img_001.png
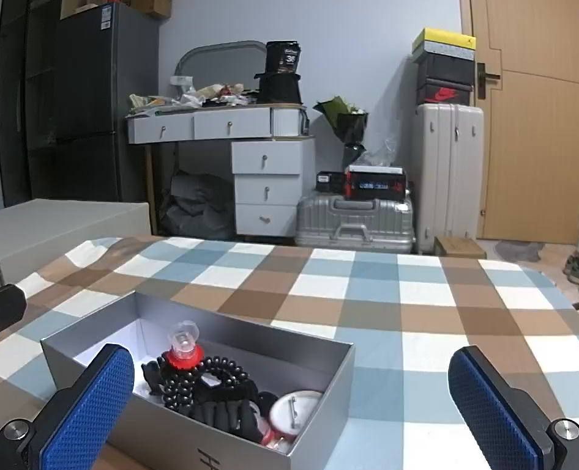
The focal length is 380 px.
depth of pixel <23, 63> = 1.95 meters
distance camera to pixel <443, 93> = 1.55 meters
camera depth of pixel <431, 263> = 0.52 meters
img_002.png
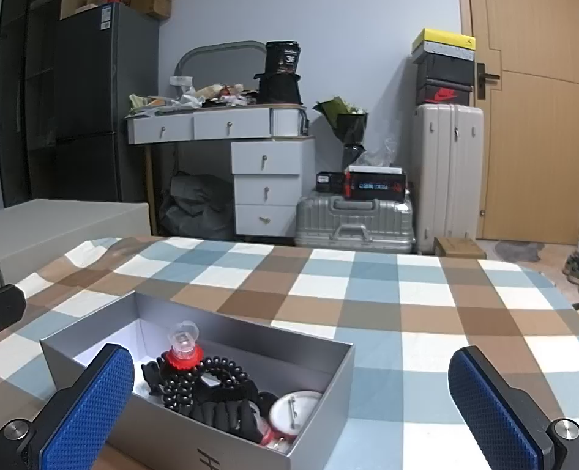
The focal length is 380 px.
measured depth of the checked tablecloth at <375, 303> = 0.41 meters
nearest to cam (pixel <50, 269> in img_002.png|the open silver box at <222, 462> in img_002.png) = the open silver box at <222, 462> in img_002.png
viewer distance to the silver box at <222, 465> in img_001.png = 0.15 meters
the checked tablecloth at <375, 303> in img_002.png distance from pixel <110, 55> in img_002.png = 2.01 meters
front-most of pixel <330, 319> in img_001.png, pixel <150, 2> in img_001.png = pixel <330, 319> in img_001.png
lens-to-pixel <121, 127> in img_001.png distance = 1.90 meters
